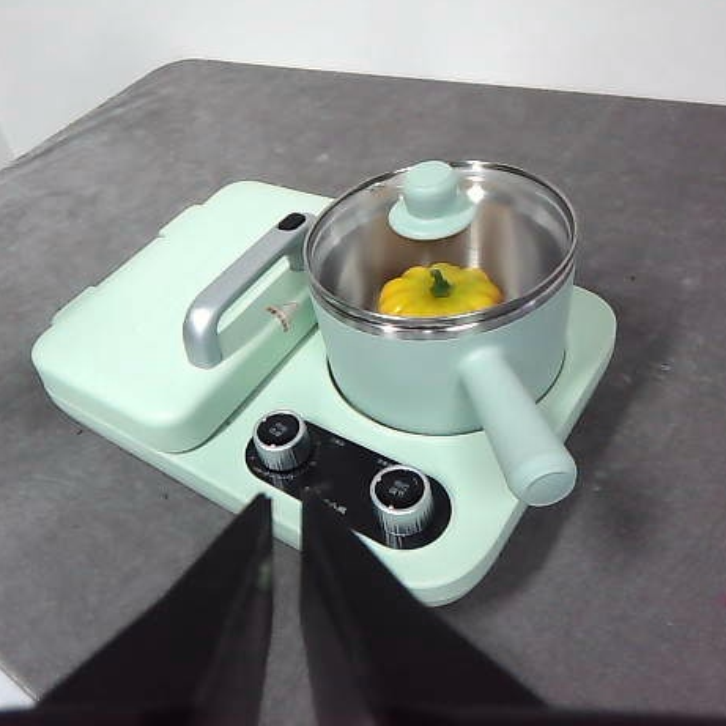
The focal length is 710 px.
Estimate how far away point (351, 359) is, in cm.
41.5
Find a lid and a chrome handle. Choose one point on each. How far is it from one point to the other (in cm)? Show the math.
Lid: at (485, 214), depth ≈ 43.7 cm
Chrome handle: at (282, 241), depth ≈ 48.3 cm
Offset in the image plane ≈ 12.5 cm
Depth offset = 48.3 - 43.7 = 4.6 cm
Total distance = sqrt(offset in the image plane^2 + depth offset^2) = sqrt(12.5^2 + 4.6^2) = 13.3 cm
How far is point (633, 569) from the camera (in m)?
0.40
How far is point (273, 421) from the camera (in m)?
0.43
